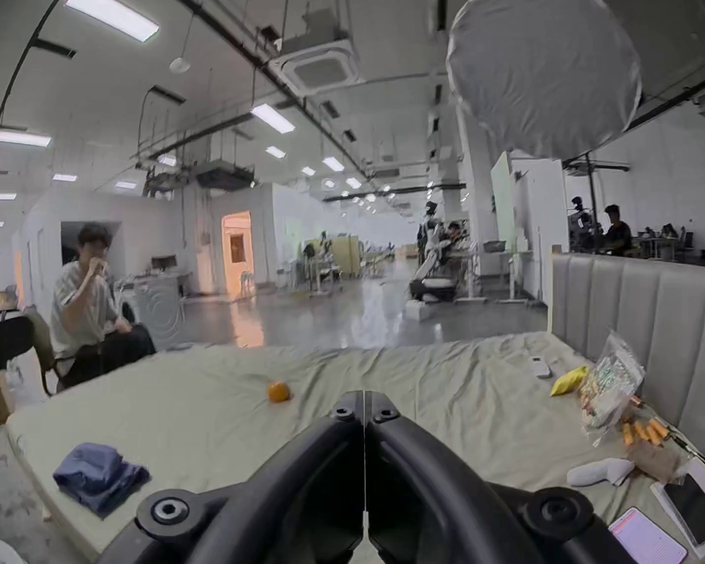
Is the surface at (457, 291) at a shallower depth than the surface at (312, 34)? Write 1 for yes and 0 for no. -> 0
How much more distant than the surface at (269, 415) is the surface at (276, 227)? Tell me briefly. -> About 6.35 m.
Give me the depth of the surface at (437, 299). Tell me briefly. -> 4.03 m or so.
Please tell me the depth of the surface at (180, 134) as seen from the camera. Tell me briefly. -> 6.38 m from the camera.
Tell me the distance from the camera to the surface at (404, 154). Tell me briefly. -> About 7.08 m from the camera.
